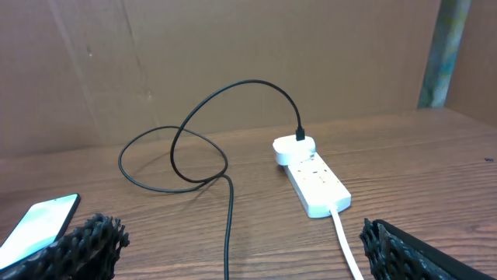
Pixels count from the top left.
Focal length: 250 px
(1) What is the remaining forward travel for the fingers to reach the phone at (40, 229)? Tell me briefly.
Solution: The phone at (40, 229) is 20.5 centimetres ahead.
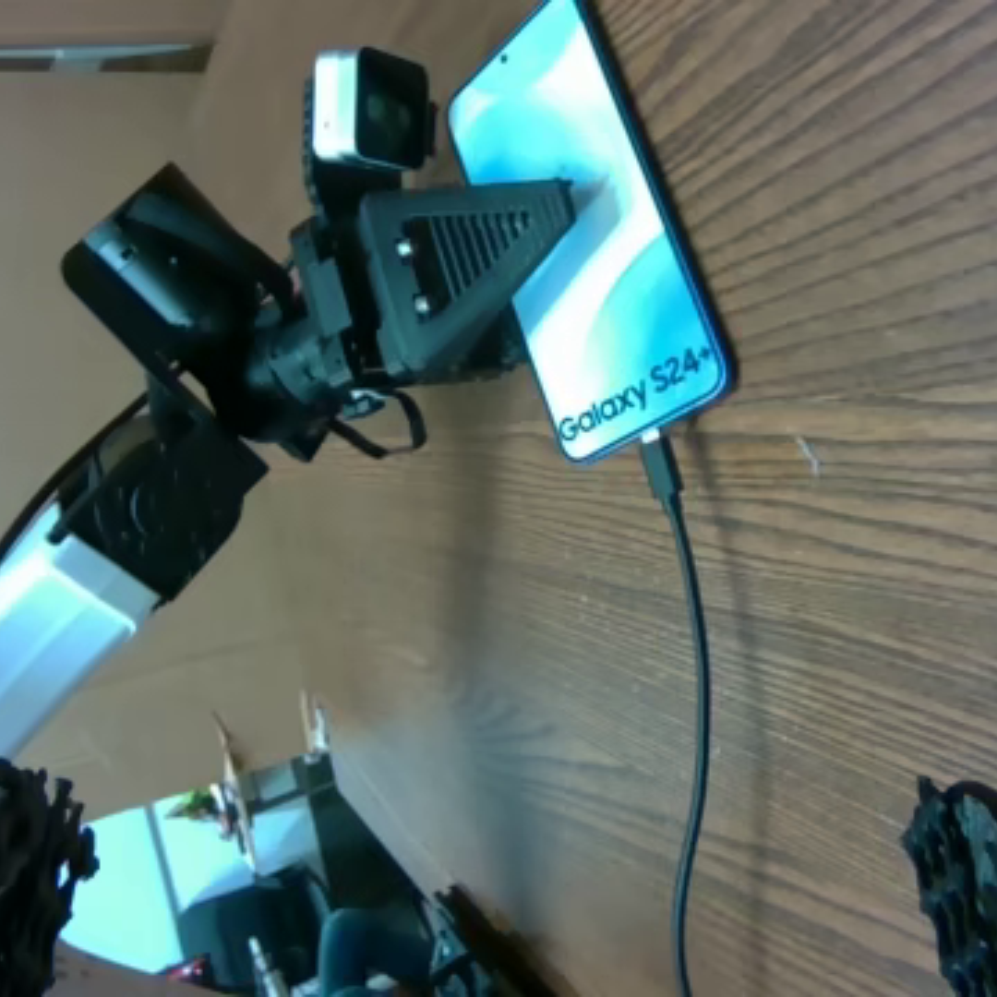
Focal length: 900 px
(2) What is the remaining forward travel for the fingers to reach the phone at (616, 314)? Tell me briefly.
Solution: The phone at (616, 314) is 24.9 centimetres ahead.
